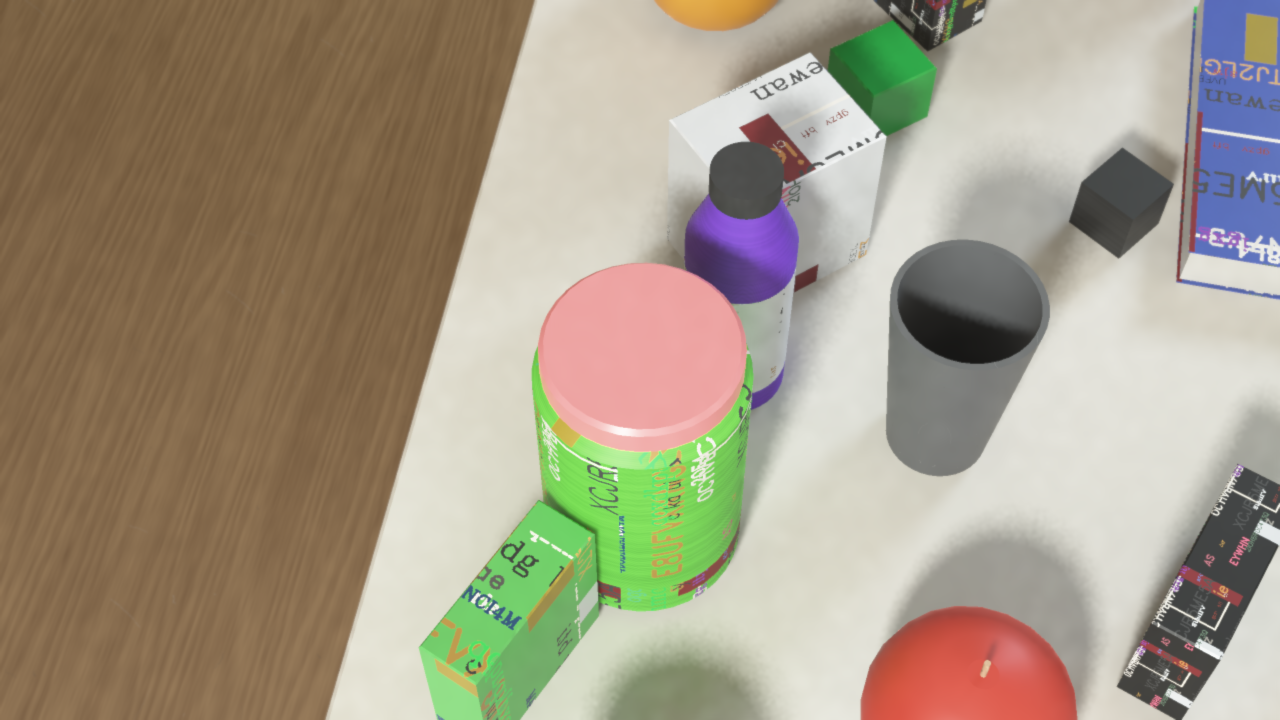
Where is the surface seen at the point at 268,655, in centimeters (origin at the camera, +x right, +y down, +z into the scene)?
(-32.1, 25.6, 156.4)

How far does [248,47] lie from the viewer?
6.396ft

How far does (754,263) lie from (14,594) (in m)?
1.070

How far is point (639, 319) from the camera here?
684mm

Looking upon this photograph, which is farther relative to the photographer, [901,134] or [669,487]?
[901,134]

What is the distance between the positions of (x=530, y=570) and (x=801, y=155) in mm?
229

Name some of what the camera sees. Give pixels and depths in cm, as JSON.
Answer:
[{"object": "box", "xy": [1207, 596], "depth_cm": 71.2}]

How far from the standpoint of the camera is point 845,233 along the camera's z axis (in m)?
0.855

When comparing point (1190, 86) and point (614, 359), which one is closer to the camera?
point (614, 359)

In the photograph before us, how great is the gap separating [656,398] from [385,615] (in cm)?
19.0

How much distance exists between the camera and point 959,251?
761 millimetres

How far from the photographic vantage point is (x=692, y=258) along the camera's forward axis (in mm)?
756

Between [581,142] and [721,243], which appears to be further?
[581,142]

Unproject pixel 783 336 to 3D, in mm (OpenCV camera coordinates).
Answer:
(64, -10, 803)

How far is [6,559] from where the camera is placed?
1615 mm

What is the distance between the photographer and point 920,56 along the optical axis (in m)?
0.904

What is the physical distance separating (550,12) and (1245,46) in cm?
36.2

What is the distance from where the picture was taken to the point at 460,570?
79.2cm
